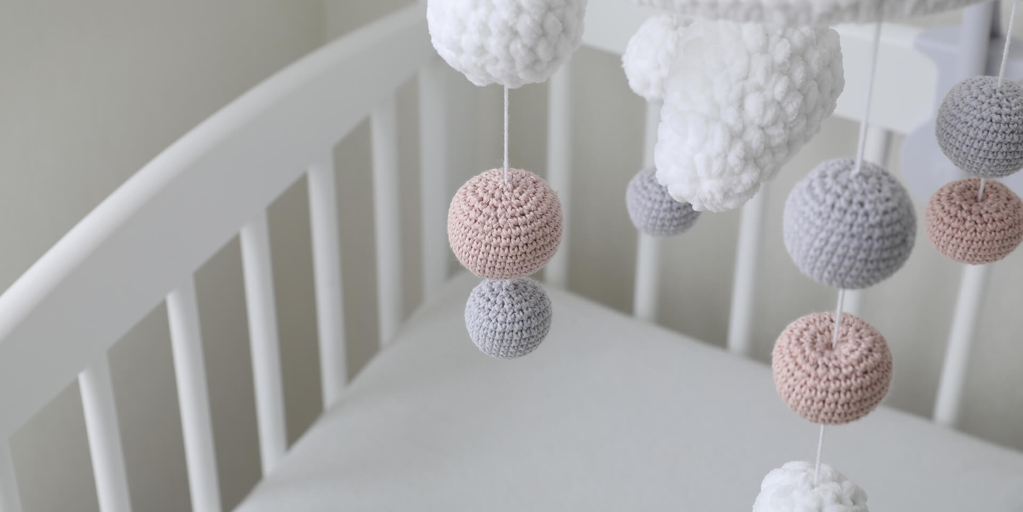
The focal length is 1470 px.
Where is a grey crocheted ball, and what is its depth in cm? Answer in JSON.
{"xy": [849, 224], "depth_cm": 48.5}
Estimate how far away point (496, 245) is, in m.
0.54
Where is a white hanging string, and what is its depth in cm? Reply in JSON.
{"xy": [854, 171], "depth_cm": 49.6}
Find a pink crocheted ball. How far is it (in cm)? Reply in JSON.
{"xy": [831, 368], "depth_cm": 53.1}
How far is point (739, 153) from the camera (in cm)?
49.8
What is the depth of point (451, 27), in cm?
51.6
